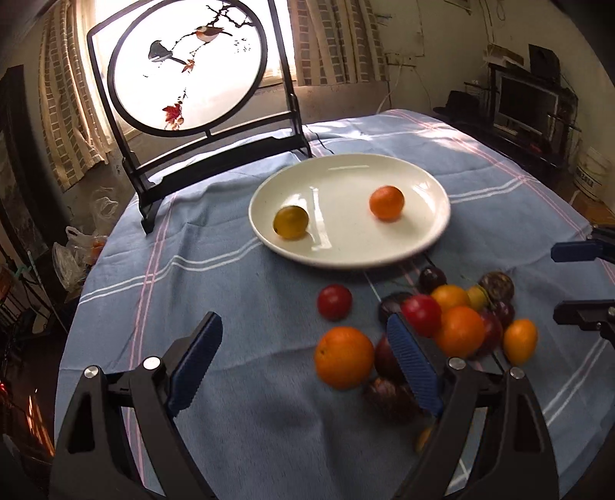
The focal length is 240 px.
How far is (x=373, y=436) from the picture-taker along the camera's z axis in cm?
12.3

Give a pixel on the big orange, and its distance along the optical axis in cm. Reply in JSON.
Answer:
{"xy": [344, 358], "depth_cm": 14.1}

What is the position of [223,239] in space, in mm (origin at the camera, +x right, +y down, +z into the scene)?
(-111, -18, 315)

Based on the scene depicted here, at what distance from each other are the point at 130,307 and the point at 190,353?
250mm

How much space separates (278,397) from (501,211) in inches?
14.81

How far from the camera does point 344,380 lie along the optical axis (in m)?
0.14

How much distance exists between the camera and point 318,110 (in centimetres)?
101.7

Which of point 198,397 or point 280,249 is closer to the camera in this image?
point 198,397

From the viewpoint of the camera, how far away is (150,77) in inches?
10.14

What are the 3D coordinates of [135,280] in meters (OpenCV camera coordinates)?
(-0.246, 0.040, 0.279)

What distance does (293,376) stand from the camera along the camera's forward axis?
0.17 metres

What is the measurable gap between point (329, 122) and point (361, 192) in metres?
0.43

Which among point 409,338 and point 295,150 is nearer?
point 409,338

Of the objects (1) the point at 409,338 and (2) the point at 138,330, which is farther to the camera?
(2) the point at 138,330

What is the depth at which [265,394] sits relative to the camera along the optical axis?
15.9 cm

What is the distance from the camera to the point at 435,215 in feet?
0.82

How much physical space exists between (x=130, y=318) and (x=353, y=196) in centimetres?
34.7

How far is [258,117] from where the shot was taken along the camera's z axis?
0.98m
